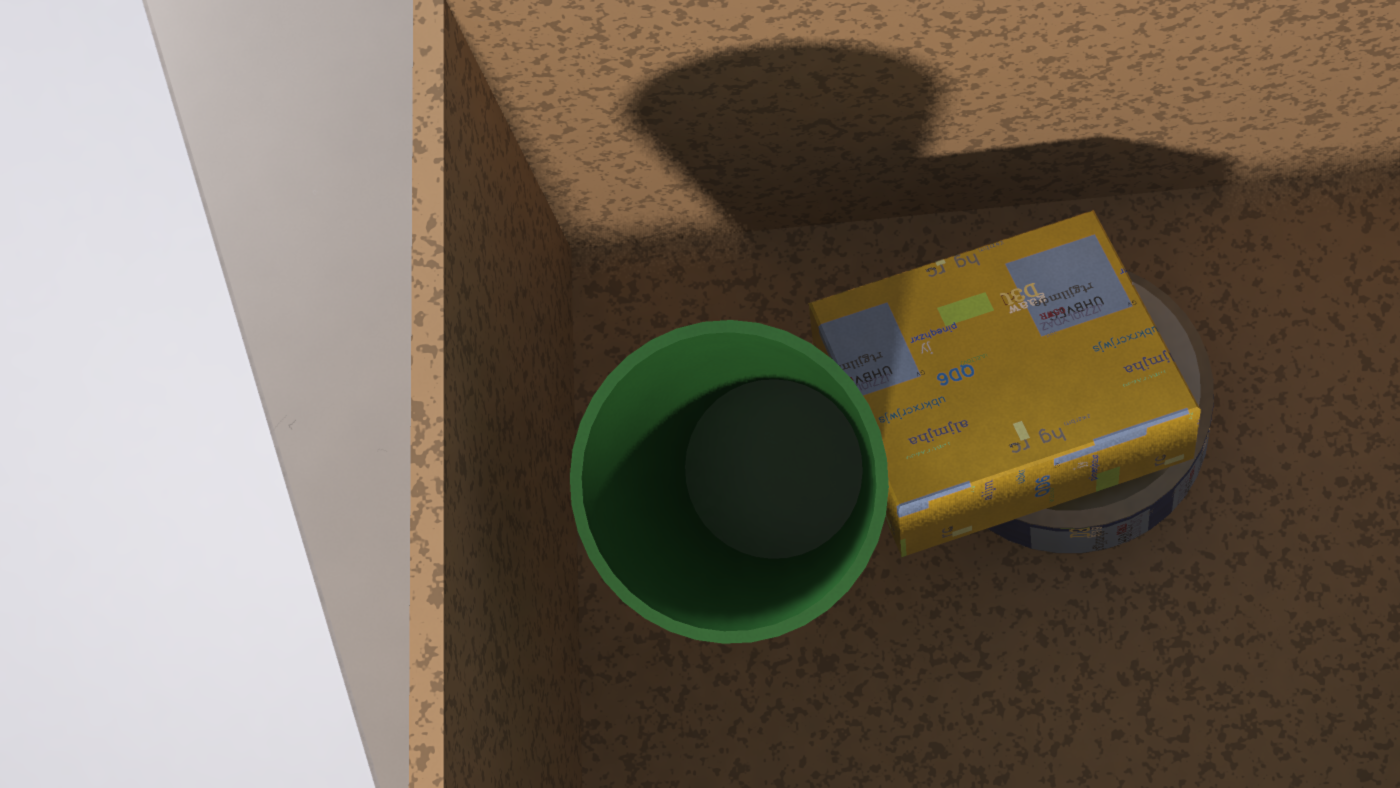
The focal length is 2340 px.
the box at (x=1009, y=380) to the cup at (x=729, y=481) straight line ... 8.3 cm
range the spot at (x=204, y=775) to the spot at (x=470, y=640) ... 95.0 cm
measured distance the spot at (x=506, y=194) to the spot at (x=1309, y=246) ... 25.3 cm
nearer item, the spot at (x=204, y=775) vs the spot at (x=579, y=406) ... The spot at (x=579, y=406)
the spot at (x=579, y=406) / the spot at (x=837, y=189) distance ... 10.8 cm
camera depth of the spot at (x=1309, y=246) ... 73.2 cm
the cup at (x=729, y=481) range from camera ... 64.9 cm
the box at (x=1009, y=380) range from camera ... 65.3 cm
